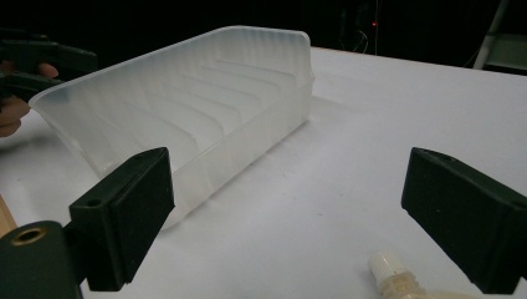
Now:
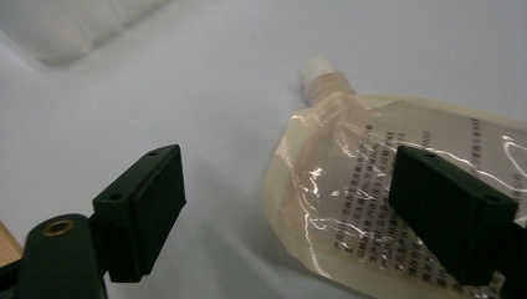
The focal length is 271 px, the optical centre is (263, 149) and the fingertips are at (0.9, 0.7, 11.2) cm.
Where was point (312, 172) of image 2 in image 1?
out of view
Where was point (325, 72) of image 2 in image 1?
[395, 272]
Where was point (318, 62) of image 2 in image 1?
[388, 258]
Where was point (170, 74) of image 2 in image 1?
[251, 250]
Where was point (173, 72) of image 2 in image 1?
[253, 249]
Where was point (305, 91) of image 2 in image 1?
[377, 284]
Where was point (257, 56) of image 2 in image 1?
[326, 235]
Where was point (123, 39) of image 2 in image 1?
[209, 208]
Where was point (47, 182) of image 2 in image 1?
out of view
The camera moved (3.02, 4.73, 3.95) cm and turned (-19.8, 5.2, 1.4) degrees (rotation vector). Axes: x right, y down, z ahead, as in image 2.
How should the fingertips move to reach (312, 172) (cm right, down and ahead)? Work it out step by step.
Match in image 1: out of view, so can't triangulate
Depth ~ 10.8 cm
Right of the camera = (x - centre x) * depth / focal length = (312 - 263) * 10.8 / 271 = 2.0 cm
Down from the camera = (y - centre y) * depth / focal length = (172 - 149) * 10.8 / 271 = 0.9 cm
From the fingertips = (right, down, depth) - fingertips = (2.0, 0.9, 10.8) - (0.9, 0.7, 11.2) = (1.1, 0.2, -0.4) cm
Would closing now pinch that exact spot? yes
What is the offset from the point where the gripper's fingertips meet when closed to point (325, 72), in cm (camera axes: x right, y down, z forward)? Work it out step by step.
Match in image 1: (395, 272)
Lens distortion: small
With the camera's turn undone = (395, 272) rotated by (19.8, -5.2, -1.4) degrees = (358, 166)
Shift in y = 166 - 72 = 94 px
Pixels from centre = 166 - 149 = 17 px
Depth = (focal length * move down - pixels from centre * move ahead) / shift = (271 * 4.73 - 17 * 3.95) / 94 = (1281.83 - 67.15) / 94 = 1214.68 / 94 = 12.9 cm
Right of the camera = (x - centre x) * depth / focal length = (325 - 263) * 12.9 / 271 = 3.0 cm
Down from the camera = (y - centre y) * depth / focal length = (72 - 149) * 12.9 / 271 = -3.7 cm
From the fingertips = (right, down, depth) - fingertips = (3.0, -3.7, 12.9) - (0.9, 0.7, 11.2) = (2.1, -4.4, 1.7) cm
Would closing now pinch that exact spot? no
